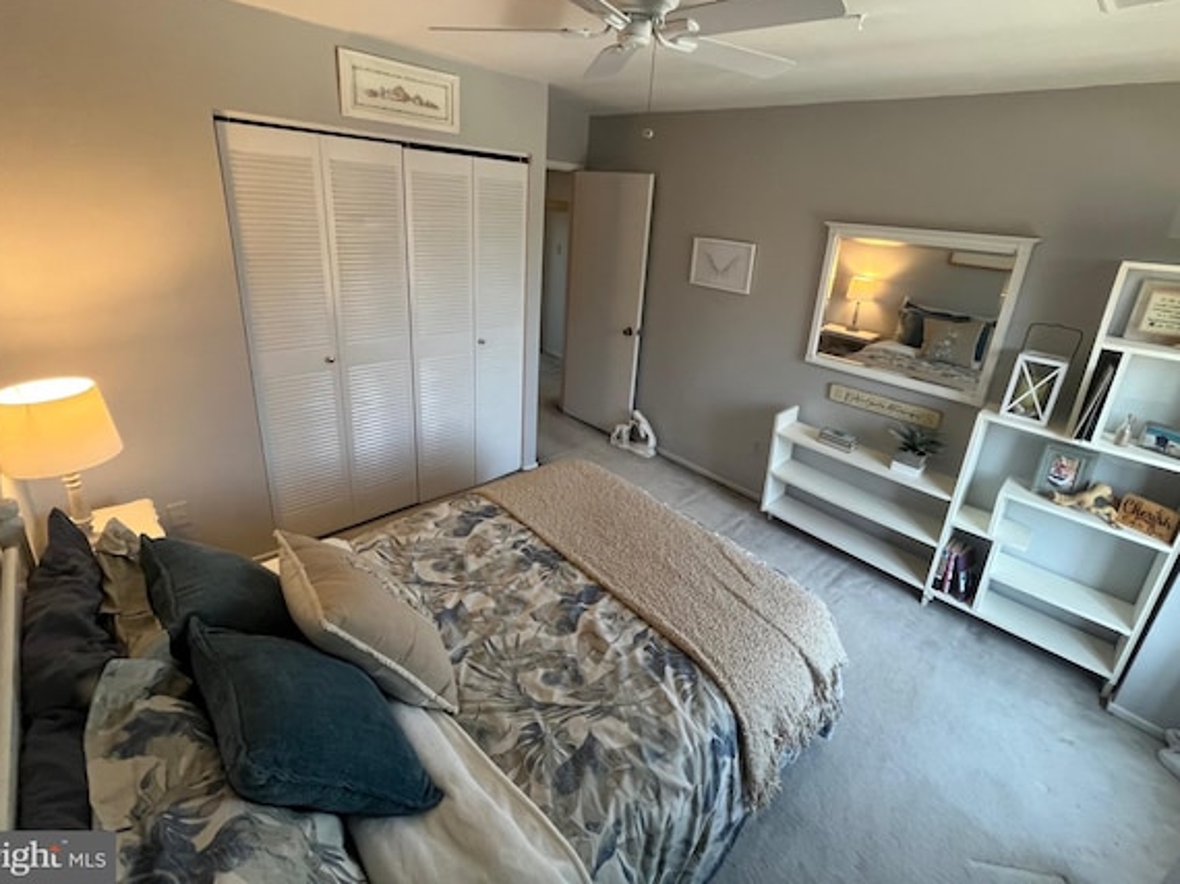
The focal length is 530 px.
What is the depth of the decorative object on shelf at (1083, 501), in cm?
220.1
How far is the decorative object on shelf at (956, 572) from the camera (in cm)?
257.2
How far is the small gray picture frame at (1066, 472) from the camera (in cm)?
230.1
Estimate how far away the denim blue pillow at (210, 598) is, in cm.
119.0
